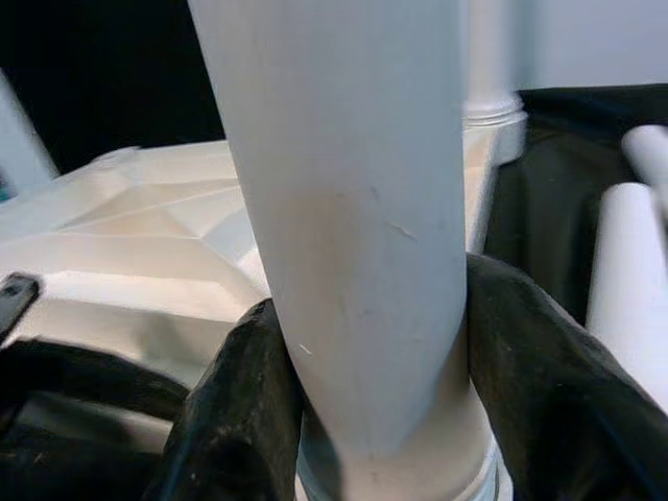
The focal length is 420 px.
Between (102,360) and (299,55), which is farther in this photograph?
(102,360)

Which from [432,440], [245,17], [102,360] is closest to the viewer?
[245,17]

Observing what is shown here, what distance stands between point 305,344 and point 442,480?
1.56 inches

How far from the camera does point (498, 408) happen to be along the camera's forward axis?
68 mm

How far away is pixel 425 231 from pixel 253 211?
0.086 ft

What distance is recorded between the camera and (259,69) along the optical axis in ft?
0.179

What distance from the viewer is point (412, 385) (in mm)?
70

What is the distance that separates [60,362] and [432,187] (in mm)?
142

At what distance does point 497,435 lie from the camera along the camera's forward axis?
7.1 centimetres

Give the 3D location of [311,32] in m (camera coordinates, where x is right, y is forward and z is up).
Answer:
(-0.003, 0.051, 0.026)

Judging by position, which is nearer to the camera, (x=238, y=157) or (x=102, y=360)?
(x=238, y=157)

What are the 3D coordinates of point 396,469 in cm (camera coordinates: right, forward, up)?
(1.1, 7.7, -4.1)

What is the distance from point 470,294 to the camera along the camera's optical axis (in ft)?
0.249

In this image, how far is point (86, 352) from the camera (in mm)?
146

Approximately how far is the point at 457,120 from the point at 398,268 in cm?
2.4

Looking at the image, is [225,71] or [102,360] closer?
[225,71]

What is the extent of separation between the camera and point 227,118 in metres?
0.061

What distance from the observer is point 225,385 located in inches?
2.50

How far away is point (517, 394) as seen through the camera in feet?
0.202

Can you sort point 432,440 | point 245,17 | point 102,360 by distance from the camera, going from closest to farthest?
point 245,17 → point 432,440 → point 102,360

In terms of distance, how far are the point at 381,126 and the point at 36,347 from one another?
5.72 inches

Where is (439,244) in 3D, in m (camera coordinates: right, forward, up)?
(0.016, 0.063, 0.000)
